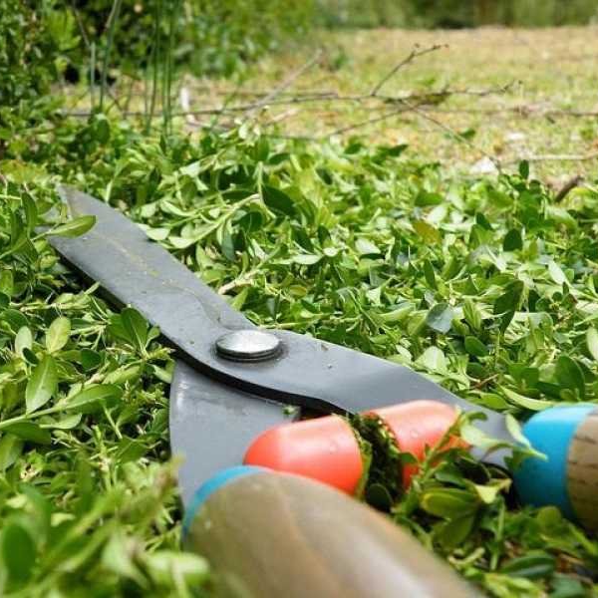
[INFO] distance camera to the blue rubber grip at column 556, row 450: 17.1 inches
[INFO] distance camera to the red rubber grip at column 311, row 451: 17.3 inches
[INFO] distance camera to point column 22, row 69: 30.6 inches
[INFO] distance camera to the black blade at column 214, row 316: 21.6 inches
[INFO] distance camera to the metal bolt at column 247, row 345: 20.3 inches
